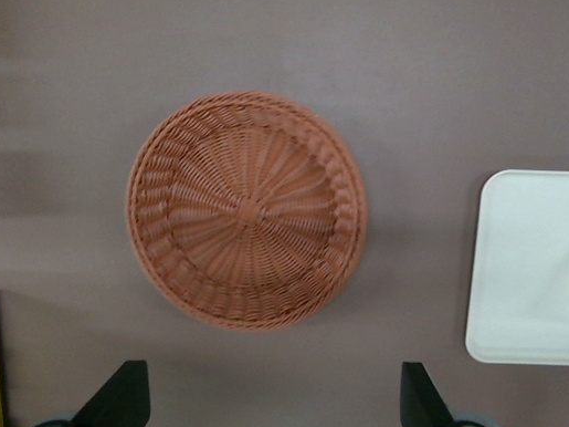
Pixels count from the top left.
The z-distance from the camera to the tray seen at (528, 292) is 554 mm.
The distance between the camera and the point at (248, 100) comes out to 496 mm.
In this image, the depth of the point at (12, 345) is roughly 640 mm.
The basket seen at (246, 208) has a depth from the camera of 560 mm.
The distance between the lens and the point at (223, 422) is 630 mm.
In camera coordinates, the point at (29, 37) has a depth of 566 mm.
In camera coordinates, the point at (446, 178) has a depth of 543 mm.
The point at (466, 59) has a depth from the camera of 518 mm.
